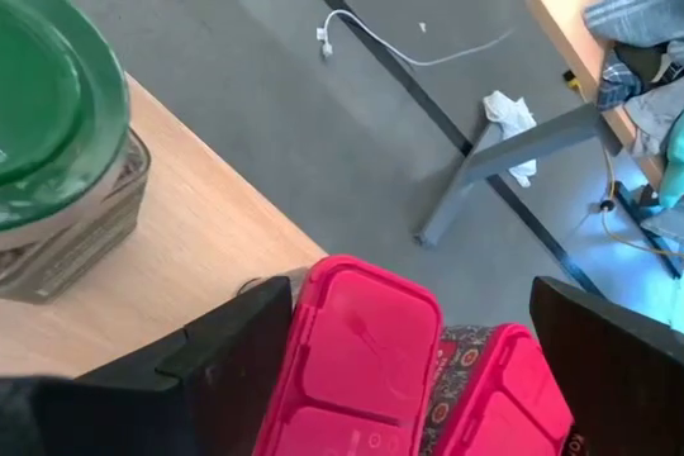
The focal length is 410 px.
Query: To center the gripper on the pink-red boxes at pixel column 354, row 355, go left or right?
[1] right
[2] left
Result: 2
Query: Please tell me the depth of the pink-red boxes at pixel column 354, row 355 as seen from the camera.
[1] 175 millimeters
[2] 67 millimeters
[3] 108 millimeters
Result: 3
